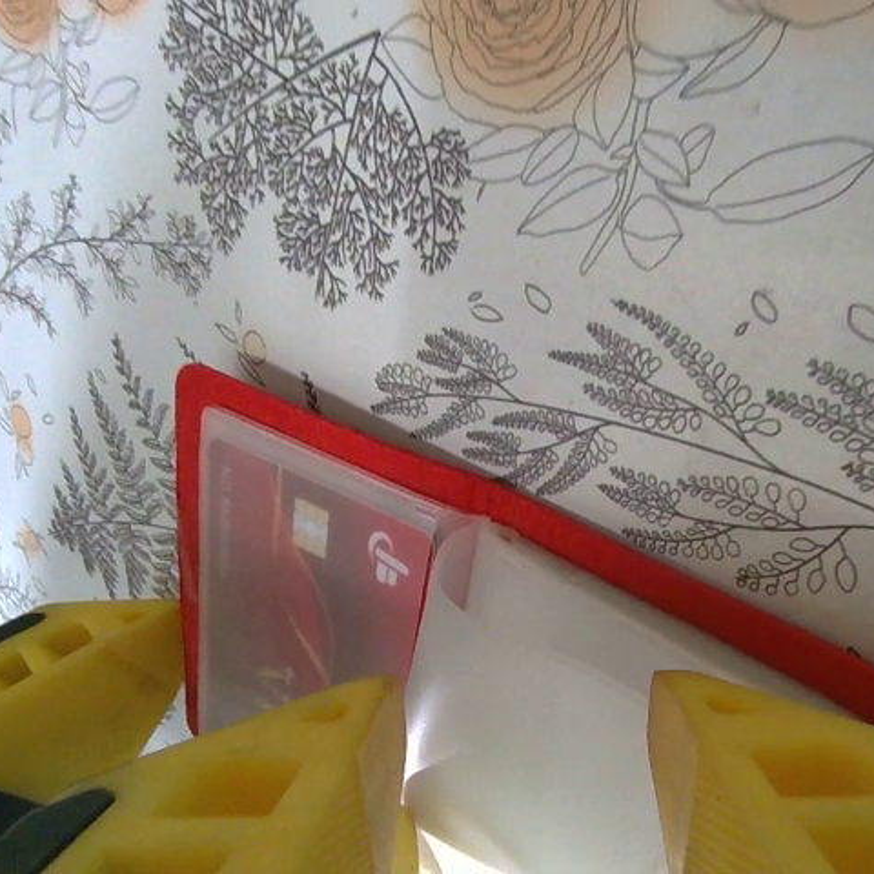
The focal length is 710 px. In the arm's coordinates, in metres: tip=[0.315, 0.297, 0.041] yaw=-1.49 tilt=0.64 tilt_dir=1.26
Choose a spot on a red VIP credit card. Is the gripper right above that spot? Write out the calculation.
Red VIP credit card: at (314, 574)
Where the gripper would land: (598, 645)
Gap right in the image ≈ -0.060 m
Gap up in the image ≈ -0.001 m
Image right, in the arm's axes = (cos(yaw), sin(yaw)) = (cos(-1.49), sin(-1.49)) = (0.081, -0.997)
Image up, in the arm's axes = (-sin(yaw), cos(yaw)) = (0.997, 0.081)
Move = gap right * image right + gap up * image up = -0.060 * (0.081, -0.997) + (-0.001) * (0.997, 0.081) = (-0.006, 0.060) m
New position = tip + move = (0.315, 0.297) + (-0.006, 0.060) = (0.309, 0.357) m
Length of the move = sqrt((-0.006)^2 + 0.060^2) = 0.060 m
Lined up (within 0.02 m)? 0.060 >= 0.02, so no
